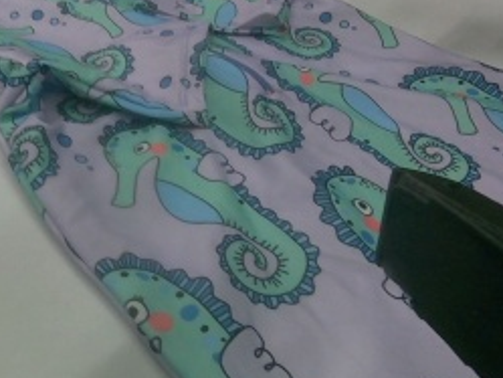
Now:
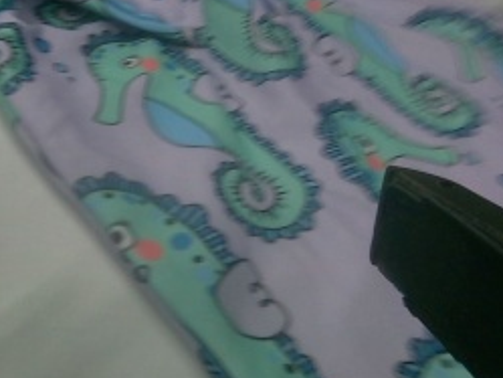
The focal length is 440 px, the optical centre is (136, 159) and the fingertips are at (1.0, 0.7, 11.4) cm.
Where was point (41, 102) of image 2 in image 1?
[64, 192]
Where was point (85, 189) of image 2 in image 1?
[105, 269]
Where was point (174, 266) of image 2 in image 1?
[184, 336]
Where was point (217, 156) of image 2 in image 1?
[221, 230]
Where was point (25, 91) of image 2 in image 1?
[50, 184]
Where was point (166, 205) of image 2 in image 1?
[176, 279]
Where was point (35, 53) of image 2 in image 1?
[58, 149]
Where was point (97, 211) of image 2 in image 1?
[115, 289]
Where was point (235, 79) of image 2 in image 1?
[237, 155]
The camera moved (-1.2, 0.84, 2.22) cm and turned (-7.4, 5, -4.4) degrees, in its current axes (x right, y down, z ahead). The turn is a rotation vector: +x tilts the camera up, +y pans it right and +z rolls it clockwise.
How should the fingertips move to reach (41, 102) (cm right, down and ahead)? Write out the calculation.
In image 1: (64, 192)
Lens distortion: small
Without the rotation = (64, 192) rotated by (7.4, -5, 4.4) degrees = (24, 128)
Disparity in y = 128 - 102 = 26 px
Pixels from centre = 128 - 159 = -31 px
Depth = (focal length × move down - pixels from centre × move ahead) / disparity = (440 × 0.84 - (-31) × 2.22) / 26 = (369.6 - (-68.82)) / 26 = 438.42 / 26 = 16.9 cm
Right of the camera = (x - centre x) × depth / focal length = (41 - 136) × 16.9 / 440 = -3.6 cm
Down from the camera = (y - centre y) × depth / focal length = (102 - 159) × 16.9 / 440 = -2.2 cm
Offset = (right, down, depth) - fingertips = (-3.6, -2.2, 16.9) - (1.0, 0.7, 11.4) = (-4.6, -2.9, 5.5) cm
Is that point where the fingertips would close? no
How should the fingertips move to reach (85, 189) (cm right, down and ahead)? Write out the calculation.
In image 1: (105, 269)
Lens distortion: small
Without the rotation = (105, 269) rotated by (7.4, -5, 4.4) degrees = (61, 207)
Disparity in x = 61 - 85 = -24 px
Pixels from centre = 61 - 136 = -75 px
Depth = (focal length × move right - pixels from centre × move ahead) / disparity = (440 × (-1.2) - (-75) × 2.22) / (-24) = (-528 - (-166.5)) / (-24) = -361.5 / (-24) = 15.1 cm
Right of the camera = (x - centre x) × depth / focal length = (85 - 136) × 15.1 / 440 = -1.8 cm
Down from the camera = (y - centre y) × depth / focal length = (189 - 159) × 15.1 / 440 = 1.0 cm
Offset = (right, down, depth) - fingertips = (-1.8, 1.0, 15.1) - (1.0, 0.7, 11.4) = (-2.8, 0.3, 3.7) cm
Is that point where the fingertips would close? no
